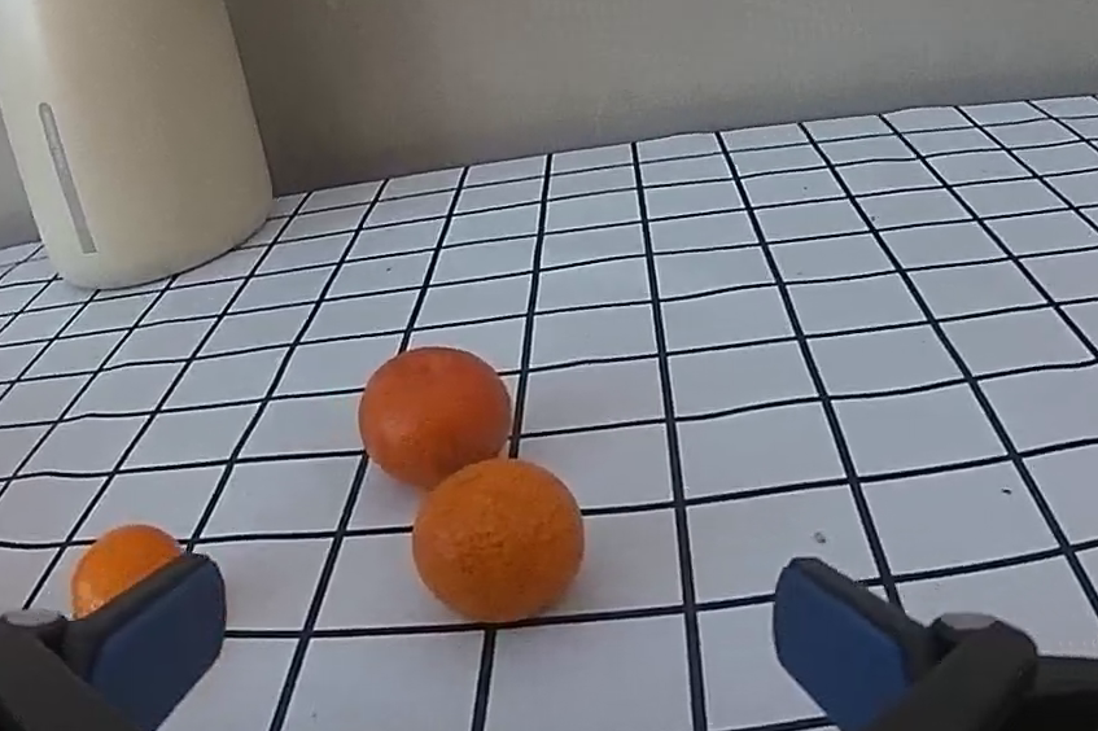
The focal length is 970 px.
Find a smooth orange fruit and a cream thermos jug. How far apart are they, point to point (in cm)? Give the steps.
Smooth orange fruit: pixel (501, 533), depth ~ 21.0 cm
Cream thermos jug: pixel (112, 53), depth ~ 42.4 cm
Gap in the image plane ~ 25.9 cm
Depth gap = 42.4 - 21.0 = 21.4 cm
Straight-line distance = sqrt(gap in the image plane**2 + depth gap**2) = sqrt(25.9**2 + 21.4**2) = 33.6 cm
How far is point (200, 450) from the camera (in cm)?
32.0
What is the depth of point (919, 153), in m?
0.445
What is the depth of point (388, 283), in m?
0.415
